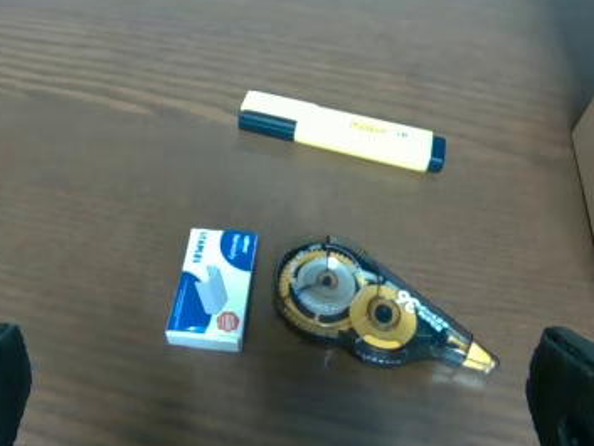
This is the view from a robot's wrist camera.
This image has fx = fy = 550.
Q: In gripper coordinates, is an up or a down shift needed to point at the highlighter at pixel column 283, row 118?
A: Down.
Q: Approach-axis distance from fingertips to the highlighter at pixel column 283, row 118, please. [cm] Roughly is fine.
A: 22 cm.
